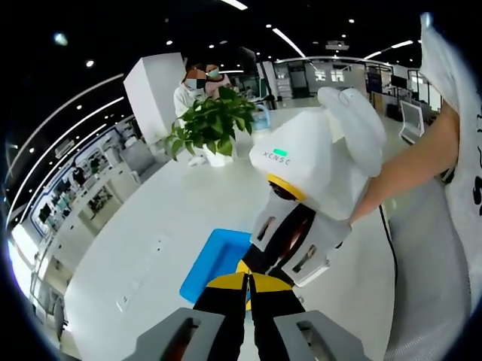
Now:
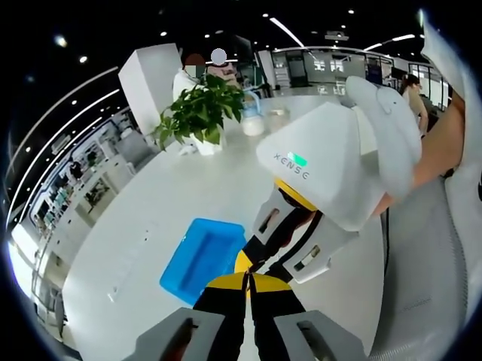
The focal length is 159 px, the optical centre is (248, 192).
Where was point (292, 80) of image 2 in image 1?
[294, 90]
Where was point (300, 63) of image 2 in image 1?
[302, 74]
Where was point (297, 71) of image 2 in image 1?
[298, 82]
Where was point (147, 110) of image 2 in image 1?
[153, 119]
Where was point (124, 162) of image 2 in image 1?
[129, 170]
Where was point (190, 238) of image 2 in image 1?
[210, 249]
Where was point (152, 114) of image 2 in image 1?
[157, 124]
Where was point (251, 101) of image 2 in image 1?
[260, 114]
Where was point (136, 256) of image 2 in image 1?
[149, 265]
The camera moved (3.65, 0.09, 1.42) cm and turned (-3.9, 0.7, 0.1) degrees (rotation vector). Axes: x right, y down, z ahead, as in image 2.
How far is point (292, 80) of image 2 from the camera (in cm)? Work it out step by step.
Same point in image 1: (294, 90)
Lens distortion: too large to triangulate
Depth ≈ 419.7 cm
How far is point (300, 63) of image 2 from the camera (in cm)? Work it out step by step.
Same point in image 1: (302, 74)
Lens distortion: too large to triangulate
Depth ≈ 368.4 cm
